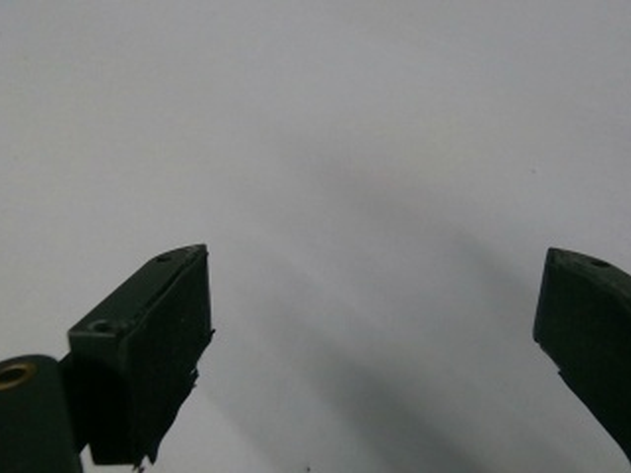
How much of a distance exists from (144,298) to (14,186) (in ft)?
0.52

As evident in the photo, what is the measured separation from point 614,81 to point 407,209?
4.50 inches

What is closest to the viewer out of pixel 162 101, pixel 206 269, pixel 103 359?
pixel 103 359

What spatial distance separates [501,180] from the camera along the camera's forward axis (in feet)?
0.54

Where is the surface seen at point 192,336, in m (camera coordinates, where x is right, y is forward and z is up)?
(-0.024, 0.085, -0.020)

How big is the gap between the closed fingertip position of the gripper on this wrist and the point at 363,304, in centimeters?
3.9

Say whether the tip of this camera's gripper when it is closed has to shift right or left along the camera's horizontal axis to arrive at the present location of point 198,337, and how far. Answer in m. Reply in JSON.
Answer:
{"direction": "left", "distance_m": 0.037}

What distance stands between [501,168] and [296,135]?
8.6 centimetres

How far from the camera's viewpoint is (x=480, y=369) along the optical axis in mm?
131

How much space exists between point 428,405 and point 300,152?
0.11m

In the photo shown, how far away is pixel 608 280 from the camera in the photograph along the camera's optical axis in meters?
0.07

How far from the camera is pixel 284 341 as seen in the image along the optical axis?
14.3cm

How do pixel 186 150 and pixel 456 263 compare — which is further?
pixel 186 150

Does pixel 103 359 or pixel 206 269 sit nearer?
pixel 103 359

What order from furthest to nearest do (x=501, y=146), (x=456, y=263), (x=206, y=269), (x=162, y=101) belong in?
(x=162, y=101)
(x=501, y=146)
(x=456, y=263)
(x=206, y=269)

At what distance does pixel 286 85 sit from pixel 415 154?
7.2 centimetres

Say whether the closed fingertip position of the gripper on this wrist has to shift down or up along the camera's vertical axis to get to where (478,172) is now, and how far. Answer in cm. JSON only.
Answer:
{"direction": "up", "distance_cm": 3.2}

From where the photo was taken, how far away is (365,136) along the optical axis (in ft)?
0.60

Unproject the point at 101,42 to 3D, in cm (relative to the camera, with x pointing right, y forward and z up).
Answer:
(-11.6, 23.6, 10.6)

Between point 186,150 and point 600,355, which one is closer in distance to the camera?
point 600,355

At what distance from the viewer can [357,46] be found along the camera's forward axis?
0.21 m

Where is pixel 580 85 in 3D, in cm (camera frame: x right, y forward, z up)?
(11.7, 18.4, 6.7)

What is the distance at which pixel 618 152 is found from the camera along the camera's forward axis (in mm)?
165

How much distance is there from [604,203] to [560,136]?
1.35 inches

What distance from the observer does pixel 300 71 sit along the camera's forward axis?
8.14 inches

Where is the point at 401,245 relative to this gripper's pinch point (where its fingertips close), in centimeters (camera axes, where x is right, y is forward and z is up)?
(1.9, 4.4, 0.3)

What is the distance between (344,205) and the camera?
0.17 metres
